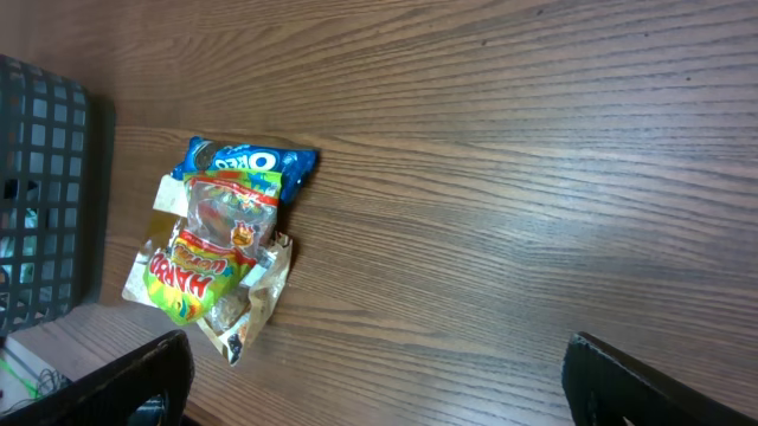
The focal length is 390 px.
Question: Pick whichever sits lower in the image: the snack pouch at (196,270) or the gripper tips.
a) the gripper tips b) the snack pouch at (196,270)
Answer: a

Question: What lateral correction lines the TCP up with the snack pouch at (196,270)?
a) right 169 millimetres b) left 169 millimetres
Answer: b

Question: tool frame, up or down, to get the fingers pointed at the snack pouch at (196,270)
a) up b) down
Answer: b

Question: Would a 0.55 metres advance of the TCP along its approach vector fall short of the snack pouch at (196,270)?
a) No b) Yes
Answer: a

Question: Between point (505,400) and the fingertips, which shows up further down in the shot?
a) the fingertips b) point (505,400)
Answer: b

